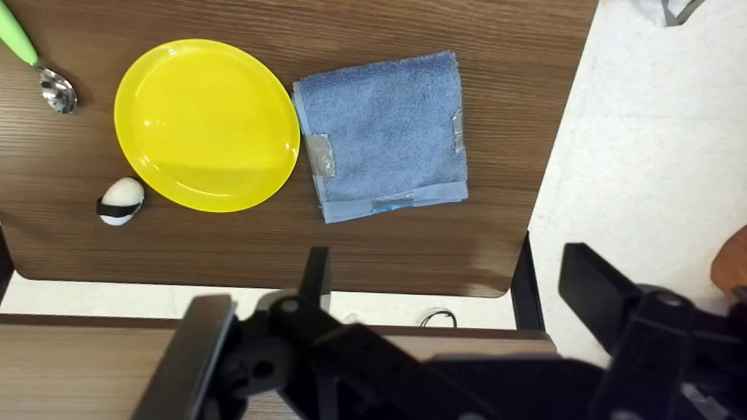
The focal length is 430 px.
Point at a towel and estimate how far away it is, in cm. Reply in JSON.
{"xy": [380, 108], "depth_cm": 43.5}
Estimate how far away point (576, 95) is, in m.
1.133
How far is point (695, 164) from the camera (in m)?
1.238
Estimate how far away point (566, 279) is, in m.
0.157
